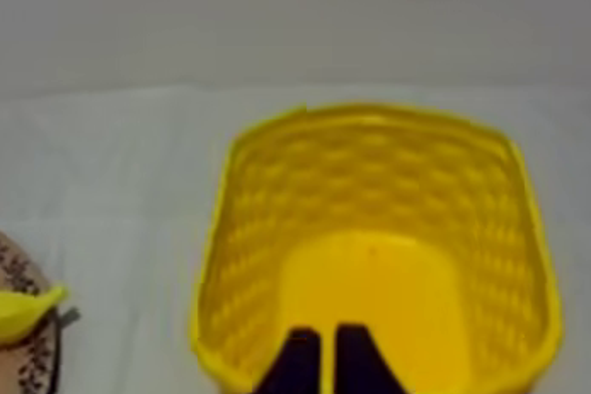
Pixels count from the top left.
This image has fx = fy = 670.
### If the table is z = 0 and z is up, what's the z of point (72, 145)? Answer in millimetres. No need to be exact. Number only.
0

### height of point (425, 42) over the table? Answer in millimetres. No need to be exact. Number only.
42

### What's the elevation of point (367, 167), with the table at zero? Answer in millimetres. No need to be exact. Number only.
57

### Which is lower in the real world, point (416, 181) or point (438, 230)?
point (438, 230)

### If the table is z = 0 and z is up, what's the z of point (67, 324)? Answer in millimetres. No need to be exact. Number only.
0

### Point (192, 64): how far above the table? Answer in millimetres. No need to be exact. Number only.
19

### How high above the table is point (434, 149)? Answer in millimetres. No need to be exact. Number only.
77

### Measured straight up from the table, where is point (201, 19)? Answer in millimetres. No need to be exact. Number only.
65

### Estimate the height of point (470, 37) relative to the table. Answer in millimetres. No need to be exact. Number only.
48

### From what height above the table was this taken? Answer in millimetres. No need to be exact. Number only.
348

